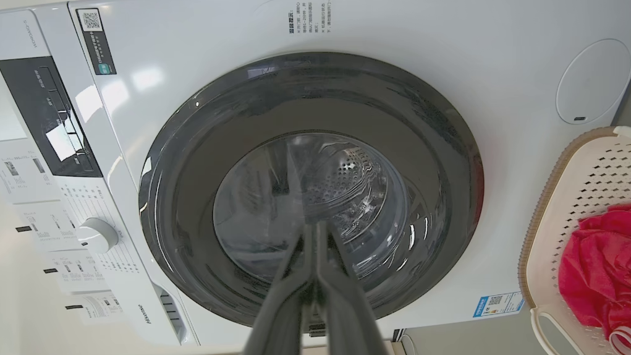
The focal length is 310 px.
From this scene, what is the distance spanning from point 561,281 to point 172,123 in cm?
59.2

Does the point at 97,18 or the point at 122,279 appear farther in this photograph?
the point at 122,279

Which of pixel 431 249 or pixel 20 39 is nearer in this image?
pixel 20 39

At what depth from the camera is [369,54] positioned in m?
0.36

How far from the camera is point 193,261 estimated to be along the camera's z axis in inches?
18.22

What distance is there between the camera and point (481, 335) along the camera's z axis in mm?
847

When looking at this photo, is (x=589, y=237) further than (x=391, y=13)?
Yes

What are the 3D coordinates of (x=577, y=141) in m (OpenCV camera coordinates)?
(0.330, -0.046, 0.374)

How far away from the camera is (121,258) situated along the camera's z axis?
0.50 meters

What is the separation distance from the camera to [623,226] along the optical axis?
1.315 feet

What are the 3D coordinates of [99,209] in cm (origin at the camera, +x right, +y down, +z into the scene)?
(-32.7, 4.8, 44.8)

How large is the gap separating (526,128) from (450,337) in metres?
0.88

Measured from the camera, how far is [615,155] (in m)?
0.38

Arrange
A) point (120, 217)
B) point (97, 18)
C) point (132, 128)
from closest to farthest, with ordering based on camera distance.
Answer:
point (97, 18), point (132, 128), point (120, 217)

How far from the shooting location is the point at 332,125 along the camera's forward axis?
14.63 inches

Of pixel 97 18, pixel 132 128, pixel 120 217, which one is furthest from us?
pixel 120 217

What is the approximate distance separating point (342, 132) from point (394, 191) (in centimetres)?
15.4

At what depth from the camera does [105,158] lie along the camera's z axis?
0.41m

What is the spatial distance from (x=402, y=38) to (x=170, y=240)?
0.41 m

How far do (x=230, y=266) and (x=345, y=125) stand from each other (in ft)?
1.00

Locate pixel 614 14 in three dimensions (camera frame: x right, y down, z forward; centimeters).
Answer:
(36.9, -20.1, 35.6)

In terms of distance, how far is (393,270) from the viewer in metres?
0.53

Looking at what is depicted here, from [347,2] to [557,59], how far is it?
0.920 ft
